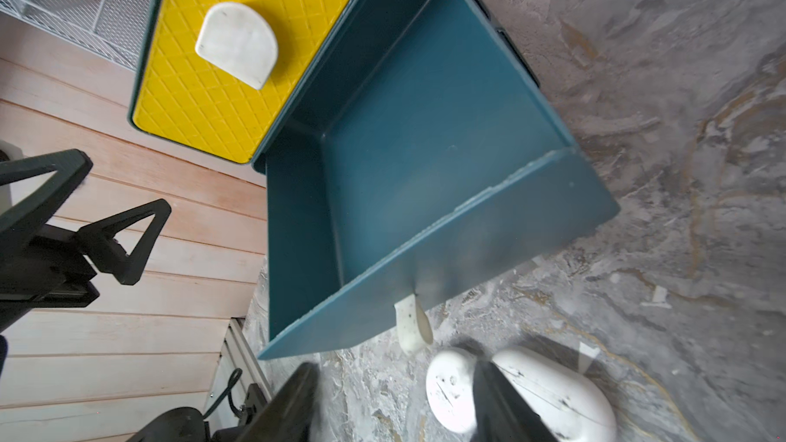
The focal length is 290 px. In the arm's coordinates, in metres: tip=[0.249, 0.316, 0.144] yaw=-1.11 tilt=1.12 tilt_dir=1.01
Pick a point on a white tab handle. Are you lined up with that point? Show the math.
White tab handle: pixel (412, 324)
Where the gripper would land, going straight down: (543, 365)
Error right in the image ≈ -0.018 m
Error up in the image ≈ 0.017 m
Image right, in the arm's axes = (cos(yaw), sin(yaw)) = (cos(-1.11), sin(-1.11)) = (0.445, -0.896)
Image up, in the arm's axes = (-sin(yaw), cos(yaw)) = (0.896, 0.445)
Move = error right × image right + error up × image up = -0.018 × (0.445, -0.896) + 0.017 × (0.896, 0.445) = (0.007, 0.024) m
New position = tip + move = (0.249, 0.316) + (0.007, 0.024) = (0.256, 0.340) m
Length of the move = √(0.007² + 0.024²) = 0.025 m
Lined up (within 0.02 m)? 0.025 ≥ 0.02, so no
